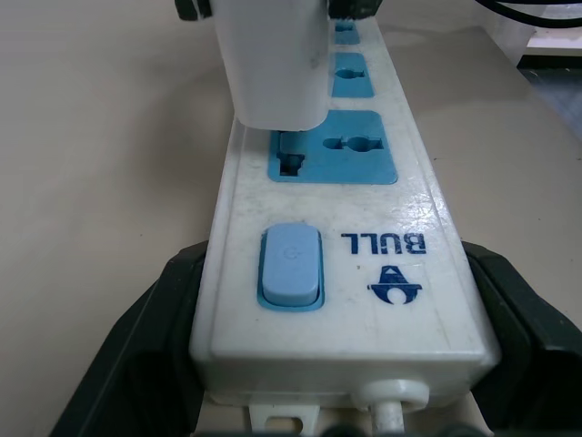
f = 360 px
further back: the long white plastic power strip seen at (364,264) or the surface at (388,159)	The surface at (388,159)
range to the surface at (316,360)	6.5cm
the surface at (379,80) depth	13.2cm
camera-to-surface at (477,111) distance	17.4cm
